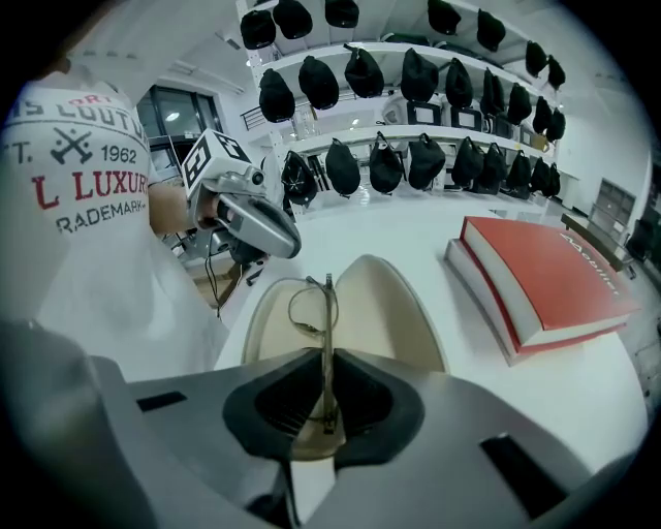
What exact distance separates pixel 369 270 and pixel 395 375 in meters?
0.112

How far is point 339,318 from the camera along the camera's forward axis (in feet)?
0.537

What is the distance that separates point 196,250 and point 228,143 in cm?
15.0

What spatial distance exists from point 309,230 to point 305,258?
13.1 centimetres

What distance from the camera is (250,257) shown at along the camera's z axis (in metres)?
0.212

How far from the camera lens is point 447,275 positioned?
7.45 inches

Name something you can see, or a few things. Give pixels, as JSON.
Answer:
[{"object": "case", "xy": [388, 301]}]

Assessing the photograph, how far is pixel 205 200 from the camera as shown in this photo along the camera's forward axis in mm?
143

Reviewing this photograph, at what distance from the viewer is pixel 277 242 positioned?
0.501 ft

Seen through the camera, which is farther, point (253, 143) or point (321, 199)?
point (253, 143)

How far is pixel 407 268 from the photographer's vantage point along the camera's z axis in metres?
0.220

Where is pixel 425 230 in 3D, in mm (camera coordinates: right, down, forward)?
(195, -78, 292)

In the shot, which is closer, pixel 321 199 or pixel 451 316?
pixel 451 316

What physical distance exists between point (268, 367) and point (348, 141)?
79.9 centimetres

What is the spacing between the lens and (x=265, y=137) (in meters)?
4.464

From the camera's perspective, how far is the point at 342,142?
0.575 meters

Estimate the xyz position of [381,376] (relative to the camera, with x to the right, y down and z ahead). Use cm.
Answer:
(2.4, 5.2, 6.4)

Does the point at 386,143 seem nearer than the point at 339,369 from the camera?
No
